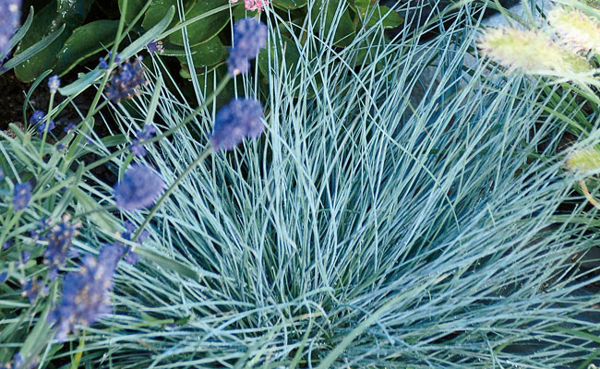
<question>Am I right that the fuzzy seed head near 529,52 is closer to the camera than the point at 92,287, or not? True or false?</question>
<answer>false</answer>
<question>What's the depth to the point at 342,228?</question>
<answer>Somewhere near 59.6 cm.</answer>
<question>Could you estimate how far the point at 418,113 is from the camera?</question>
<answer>About 60.7 cm from the camera.</answer>
